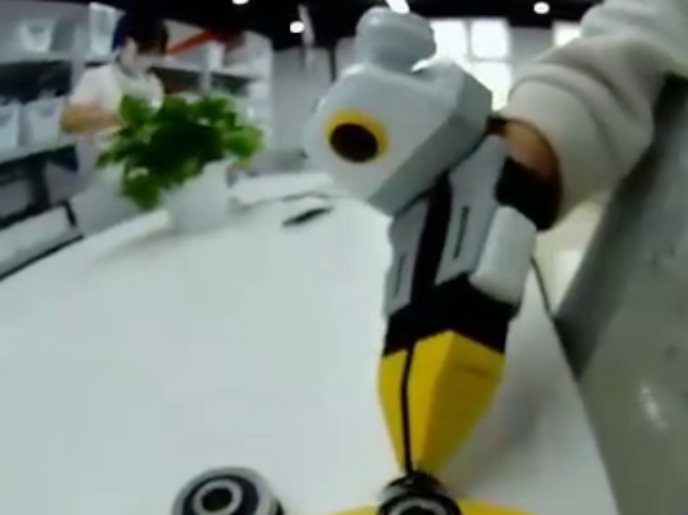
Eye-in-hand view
<question>Let me check the distance from point x=477, y=14 to point x=100, y=479. I need it in inches.</question>
<answer>222.8 inches</answer>
<question>Let me check the distance from point x=198, y=175 to point x=517, y=2. I need it in inches.</question>
<answer>204.4 inches</answer>
<question>Let me check the distance from point x=294, y=62 to point x=592, y=170. I need it in inches.</question>
<answer>212.8 inches</answer>
<question>Say which is nearer to the lens: point x=517, y=2 or point x=198, y=175.</question>
<answer>point x=198, y=175</answer>
<question>From where this photo was taken, how far away is point x=393, y=439, in inches?</question>
<answer>5.6 inches</answer>
